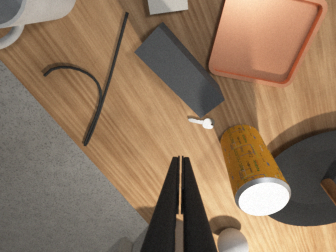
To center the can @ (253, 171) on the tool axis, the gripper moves 8 cm to the right and 10 cm down.
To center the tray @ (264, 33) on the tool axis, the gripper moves 10 cm to the right and 4 cm up.
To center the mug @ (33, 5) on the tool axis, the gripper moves 13 cm to the left and 7 cm up.
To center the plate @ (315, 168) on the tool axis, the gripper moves 24 cm to the right and 19 cm down.
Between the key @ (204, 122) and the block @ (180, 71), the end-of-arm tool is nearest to the block.
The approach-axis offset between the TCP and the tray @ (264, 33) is 21 cm.
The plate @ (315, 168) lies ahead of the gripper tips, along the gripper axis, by 21 cm.
